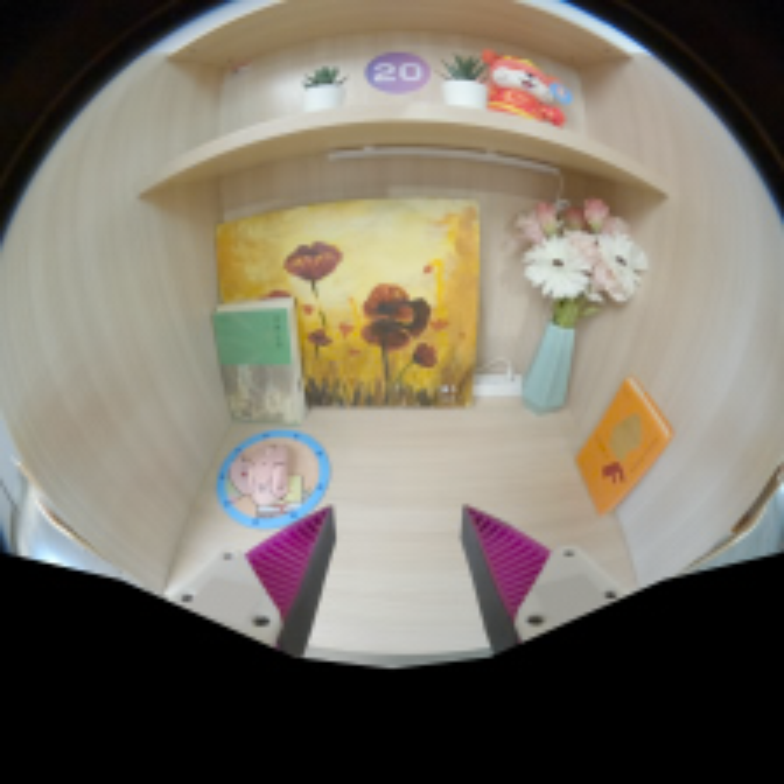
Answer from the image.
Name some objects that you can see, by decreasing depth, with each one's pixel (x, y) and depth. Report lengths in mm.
- white power strip: [484, 383]; 634 mm
- light blue vase: [544, 390]; 533 mm
- green book: [257, 341]; 521 mm
- yellow flower painting: [386, 292]; 512 mm
- round blue coaster: [225, 491]; 461 mm
- pink and white flower bouquet: [582, 257]; 358 mm
- orange book: [631, 432]; 342 mm

